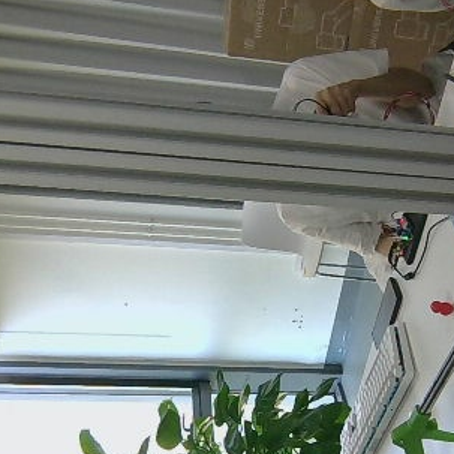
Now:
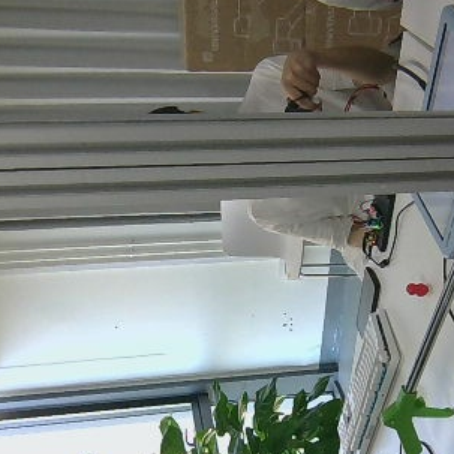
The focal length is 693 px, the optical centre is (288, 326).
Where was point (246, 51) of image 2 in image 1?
[288, 41]
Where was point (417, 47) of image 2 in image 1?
out of view
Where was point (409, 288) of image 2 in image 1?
[434, 305]
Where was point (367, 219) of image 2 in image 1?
[397, 229]
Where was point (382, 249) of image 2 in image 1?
[409, 261]
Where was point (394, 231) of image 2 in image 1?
[424, 245]
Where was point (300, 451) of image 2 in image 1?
[296, 450]
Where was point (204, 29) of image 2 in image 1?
[249, 15]
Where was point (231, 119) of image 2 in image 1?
[285, 118]
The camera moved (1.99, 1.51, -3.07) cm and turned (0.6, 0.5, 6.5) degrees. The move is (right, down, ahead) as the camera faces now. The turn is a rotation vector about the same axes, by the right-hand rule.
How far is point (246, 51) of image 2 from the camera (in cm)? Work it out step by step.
In image 1: (288, 41)
Lens distortion: small
Without the rotation = (288, 41) rotated by (-0.6, -0.5, -6.5) degrees = (250, 52)
Disparity in x = 250 - 246 = 4 px, too small to triangulate
Depth by eye ≈ 273.2 cm
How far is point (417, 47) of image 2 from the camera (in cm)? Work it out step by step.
In image 1: out of view, so can't triangulate
Depth by eye ≈ 112.8 cm
